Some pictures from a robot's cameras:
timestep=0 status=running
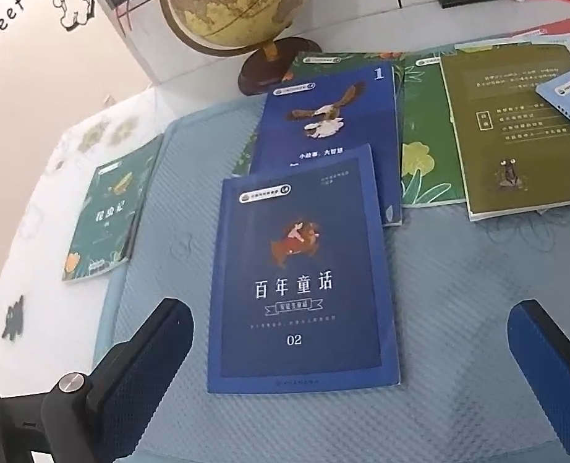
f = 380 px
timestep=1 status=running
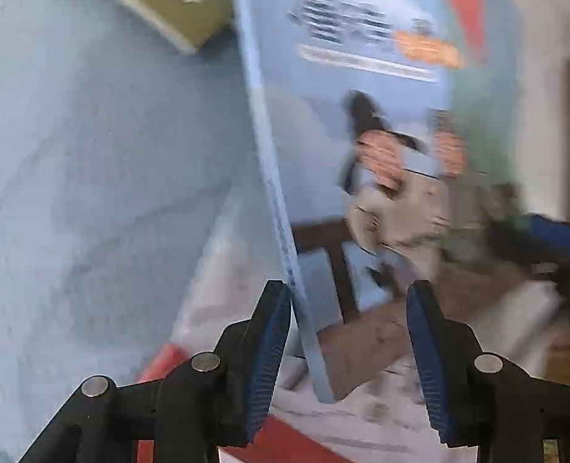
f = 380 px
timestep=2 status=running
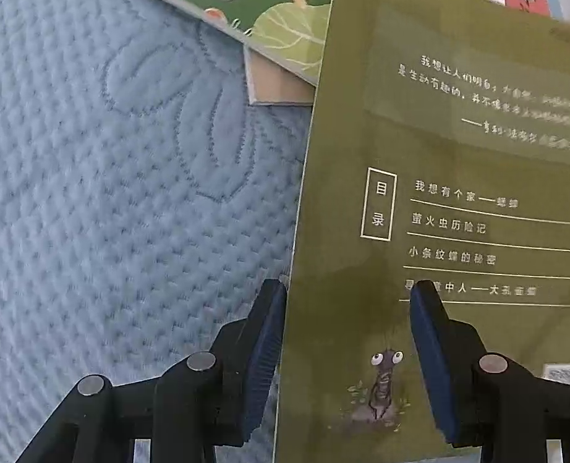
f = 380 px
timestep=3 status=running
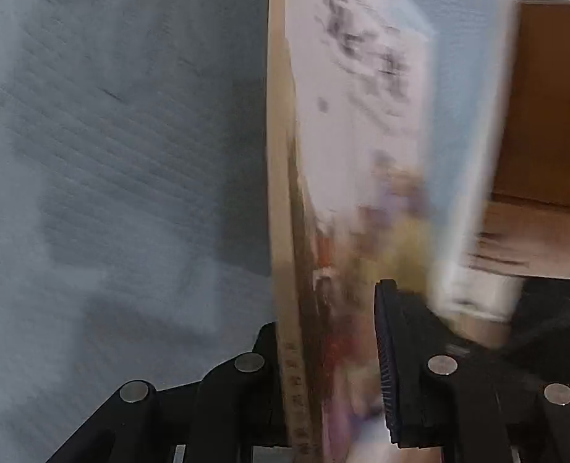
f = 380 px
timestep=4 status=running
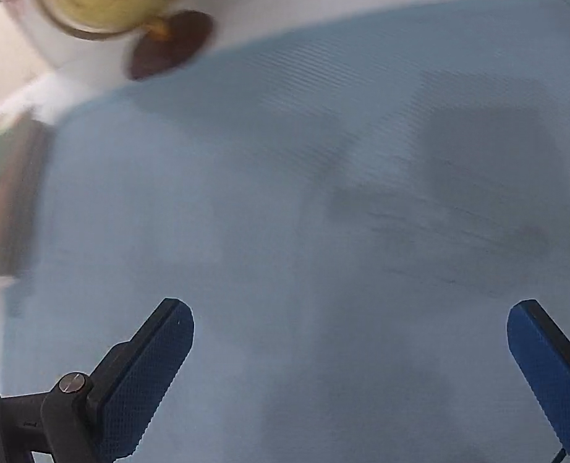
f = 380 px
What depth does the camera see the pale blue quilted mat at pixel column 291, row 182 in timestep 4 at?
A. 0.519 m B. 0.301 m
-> B
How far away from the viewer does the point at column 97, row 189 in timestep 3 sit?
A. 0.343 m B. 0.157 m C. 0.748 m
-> B
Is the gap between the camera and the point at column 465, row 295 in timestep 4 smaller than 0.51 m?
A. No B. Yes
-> B
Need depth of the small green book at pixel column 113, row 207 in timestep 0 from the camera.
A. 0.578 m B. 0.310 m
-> A
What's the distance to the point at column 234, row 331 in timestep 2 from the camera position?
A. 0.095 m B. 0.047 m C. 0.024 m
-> A
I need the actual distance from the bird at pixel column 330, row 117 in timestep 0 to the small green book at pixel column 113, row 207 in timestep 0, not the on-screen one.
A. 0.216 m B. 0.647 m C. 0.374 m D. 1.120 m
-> C
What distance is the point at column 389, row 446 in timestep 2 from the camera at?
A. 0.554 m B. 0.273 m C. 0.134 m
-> C
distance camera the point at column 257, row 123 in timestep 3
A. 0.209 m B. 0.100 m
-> A
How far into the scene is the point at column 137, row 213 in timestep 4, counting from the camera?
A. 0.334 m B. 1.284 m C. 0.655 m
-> A
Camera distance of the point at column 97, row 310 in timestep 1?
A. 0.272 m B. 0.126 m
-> B
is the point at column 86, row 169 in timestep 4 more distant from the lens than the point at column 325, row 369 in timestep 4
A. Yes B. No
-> A
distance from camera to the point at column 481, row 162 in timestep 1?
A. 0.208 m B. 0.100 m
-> A
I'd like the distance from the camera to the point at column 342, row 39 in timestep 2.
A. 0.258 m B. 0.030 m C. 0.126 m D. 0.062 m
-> C
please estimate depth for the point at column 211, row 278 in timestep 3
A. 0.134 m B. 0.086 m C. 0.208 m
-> C
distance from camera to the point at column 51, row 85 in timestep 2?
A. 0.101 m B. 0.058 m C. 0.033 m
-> A
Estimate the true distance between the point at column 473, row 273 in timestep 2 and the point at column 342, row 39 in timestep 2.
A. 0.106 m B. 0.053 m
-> A
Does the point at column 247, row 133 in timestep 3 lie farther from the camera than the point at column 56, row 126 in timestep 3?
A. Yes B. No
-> A
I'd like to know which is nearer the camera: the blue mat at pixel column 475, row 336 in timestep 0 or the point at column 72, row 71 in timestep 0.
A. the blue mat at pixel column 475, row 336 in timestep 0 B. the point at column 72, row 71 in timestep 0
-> A
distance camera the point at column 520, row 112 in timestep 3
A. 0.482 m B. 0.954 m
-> A
